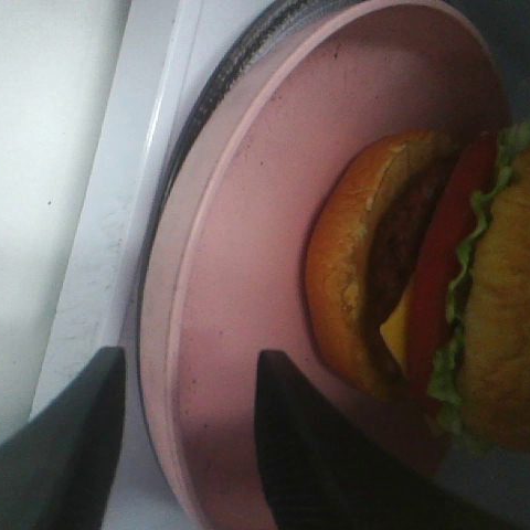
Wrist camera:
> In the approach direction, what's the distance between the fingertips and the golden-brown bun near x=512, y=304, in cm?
Roughly 1.8 centimeters.
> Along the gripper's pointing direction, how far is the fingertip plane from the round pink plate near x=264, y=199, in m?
0.070 meters along the approach axis.
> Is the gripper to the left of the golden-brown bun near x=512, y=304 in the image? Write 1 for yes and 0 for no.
1
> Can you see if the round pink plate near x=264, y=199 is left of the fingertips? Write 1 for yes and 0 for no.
0
